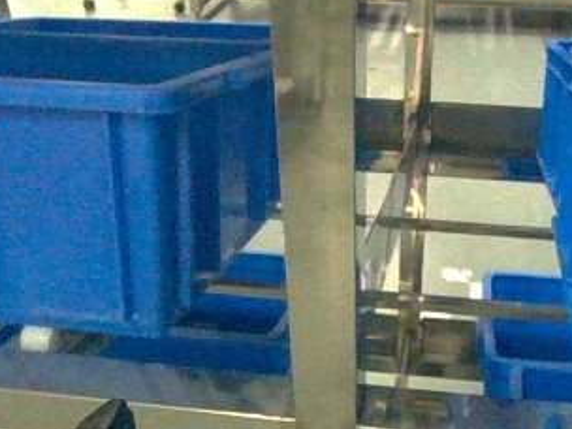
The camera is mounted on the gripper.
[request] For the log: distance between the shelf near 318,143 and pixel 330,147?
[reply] 0.6 cm
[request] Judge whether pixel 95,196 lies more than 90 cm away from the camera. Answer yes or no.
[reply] no
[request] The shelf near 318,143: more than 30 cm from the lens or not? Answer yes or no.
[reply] yes
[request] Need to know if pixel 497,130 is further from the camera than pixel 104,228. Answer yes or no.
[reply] yes
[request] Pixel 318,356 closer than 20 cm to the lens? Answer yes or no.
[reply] no
